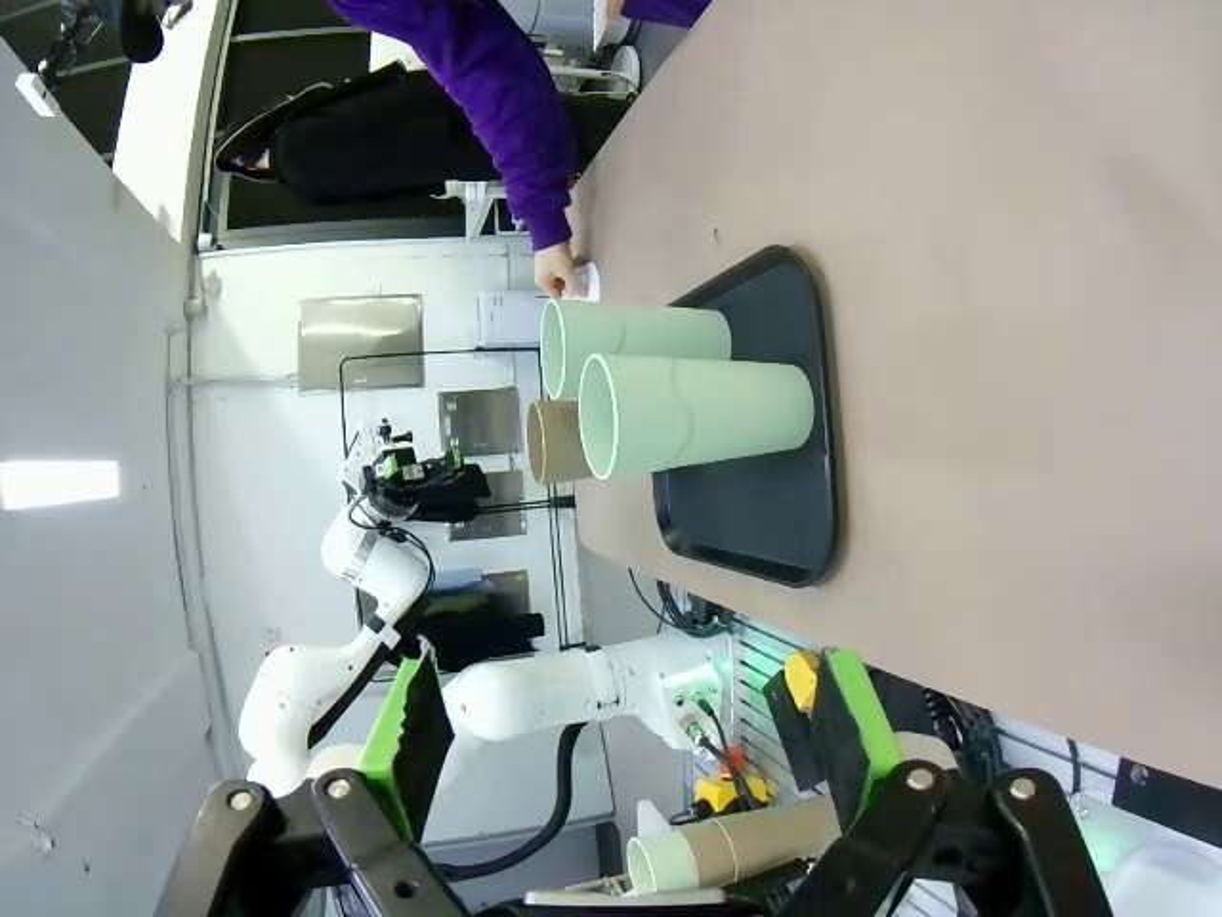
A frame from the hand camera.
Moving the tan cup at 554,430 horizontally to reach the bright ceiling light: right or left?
Left
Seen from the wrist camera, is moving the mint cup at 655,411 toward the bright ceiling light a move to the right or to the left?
Left
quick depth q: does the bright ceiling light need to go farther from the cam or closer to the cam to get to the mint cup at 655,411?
Closer
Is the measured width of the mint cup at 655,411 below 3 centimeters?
Nope
